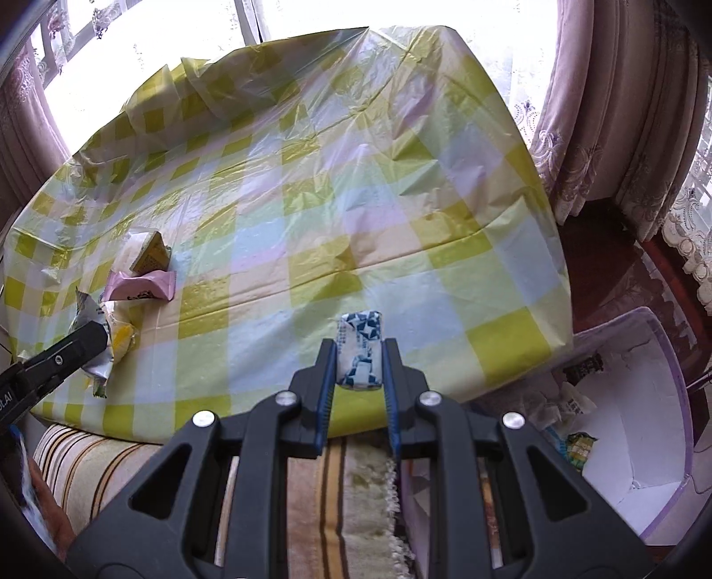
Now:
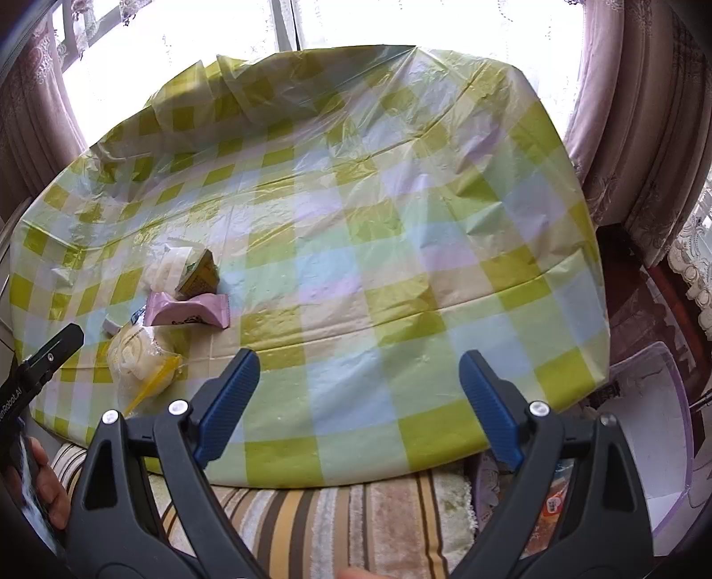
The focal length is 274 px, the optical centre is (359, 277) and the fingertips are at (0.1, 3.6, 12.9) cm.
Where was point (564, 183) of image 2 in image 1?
[498, 130]
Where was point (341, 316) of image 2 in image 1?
[264, 281]
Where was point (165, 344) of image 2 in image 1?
[120, 317]
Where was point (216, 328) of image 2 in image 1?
[163, 301]
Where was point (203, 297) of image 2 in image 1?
[153, 274]
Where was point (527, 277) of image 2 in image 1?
[463, 233]
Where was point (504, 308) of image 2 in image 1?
[432, 266]
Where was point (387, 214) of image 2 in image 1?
[321, 184]
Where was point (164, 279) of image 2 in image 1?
[124, 262]
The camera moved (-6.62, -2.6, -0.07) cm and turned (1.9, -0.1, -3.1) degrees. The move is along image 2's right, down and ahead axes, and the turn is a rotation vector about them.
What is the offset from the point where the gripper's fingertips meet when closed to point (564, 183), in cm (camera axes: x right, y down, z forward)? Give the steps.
Same point in image 1: (498, 130)
Lens distortion: too large to triangulate
Depth ≈ 19.4 cm
Right of the camera ≈ 19.3 cm
Down from the camera ≈ -8.8 cm
Offset = (right, down, depth) - fingertips = (19.3, -8.8, 19.4) - (0.1, 3.6, 12.9) = (19.2, -12.4, 6.5) cm
Between the fingers? no
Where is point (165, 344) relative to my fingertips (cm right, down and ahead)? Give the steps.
Same point in image 1: (120, 317)
Lens distortion: too large to triangulate
Depth ≈ 18.9 cm
Right of the camera ≈ -16.9 cm
Down from the camera ≈ 5.9 cm
Offset = (right, down, depth) - fingertips = (-16.9, 5.9, 18.9) - (0.1, 3.6, 12.9) = (-17.0, 2.3, 6.0) cm
Between the fingers? no
